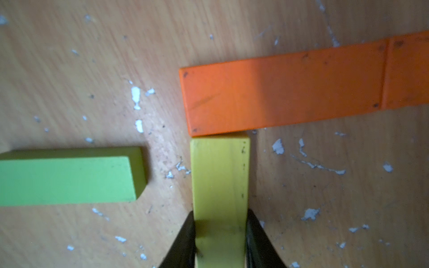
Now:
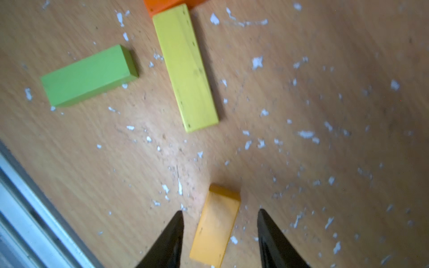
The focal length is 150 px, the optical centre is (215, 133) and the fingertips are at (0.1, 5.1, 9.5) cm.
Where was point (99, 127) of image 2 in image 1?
[75, 228]
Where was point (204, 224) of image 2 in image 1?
out of view
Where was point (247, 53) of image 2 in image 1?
[303, 200]
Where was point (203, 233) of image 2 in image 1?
out of view
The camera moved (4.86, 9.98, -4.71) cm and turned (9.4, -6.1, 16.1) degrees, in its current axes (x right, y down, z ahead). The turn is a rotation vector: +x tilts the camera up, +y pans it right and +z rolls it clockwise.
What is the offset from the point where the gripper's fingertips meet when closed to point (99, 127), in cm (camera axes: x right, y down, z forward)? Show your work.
Same point in image 1: (75, 228)
Lens distortion: small
Without the rotation = (75, 228) rotated by (-9.4, 6.1, -16.1) degrees = (121, 293)
Disparity in y = 293 − 127 = 166 px
Pixels from centre = 293 − 133 = 160 px
Depth = (focal length × move down − pixels from centre × move ahead) ÷ disparity = (150 × 9.98 − 160 × (-4.71)) ÷ 166 = (1497 − (-753.6)) ÷ 166 = 2250.6 ÷ 166 = 13.6 cm
Right of the camera = (x − centre x) × depth ÷ focal length = (99 − 215) × 13.6 ÷ 150 = -10.5 cm
Down from the camera = (y − centre y) × depth ÷ focal length = (127 − 133) × 13.6 ÷ 150 = -0.5 cm
Offset = (right, down, depth) − fingertips = (-10.5, -0.5, 13.6) − (0.1, 5.1, 9.5) = (-10.6, -5.6, 4.1) cm
If I closed now, would that point be between the fingertips? no
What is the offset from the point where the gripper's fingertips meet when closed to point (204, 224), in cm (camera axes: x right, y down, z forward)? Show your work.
Same point in image 1: out of view, so can't triangulate
Depth by eye ≈ 12.6 cm
Right of the camera ≈ -0.9 cm
Down from the camera ≈ 7.2 cm
Offset = (right, down, depth) − fingertips = (-0.9, 7.2, 12.6) − (0.1, 5.1, 9.5) = (-1.0, 2.1, 3.1) cm
If I closed now, would that point be between the fingertips? no
